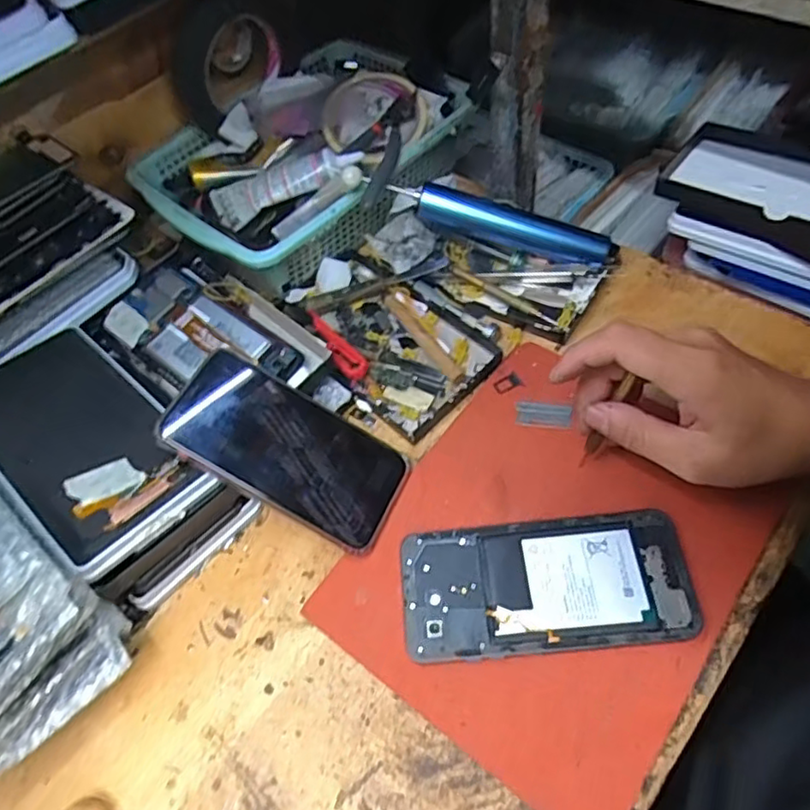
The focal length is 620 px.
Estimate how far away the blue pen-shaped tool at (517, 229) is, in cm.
49.9
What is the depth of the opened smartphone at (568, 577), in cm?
36.5
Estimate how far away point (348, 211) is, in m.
0.527
